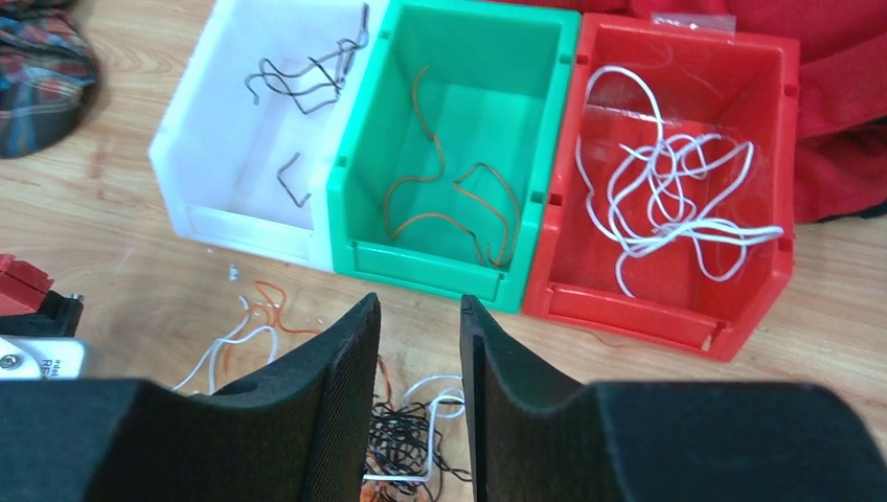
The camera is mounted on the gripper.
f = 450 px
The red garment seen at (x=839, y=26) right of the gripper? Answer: Yes
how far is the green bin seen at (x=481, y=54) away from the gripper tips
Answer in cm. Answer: 22.6 centimeters
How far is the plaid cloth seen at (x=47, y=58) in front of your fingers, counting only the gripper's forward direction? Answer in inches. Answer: 11.4 inches
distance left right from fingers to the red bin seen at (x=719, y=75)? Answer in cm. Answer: 17.7 centimeters to the right
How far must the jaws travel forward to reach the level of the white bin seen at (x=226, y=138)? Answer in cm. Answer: 19.1 centimeters
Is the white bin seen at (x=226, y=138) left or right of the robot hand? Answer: Left
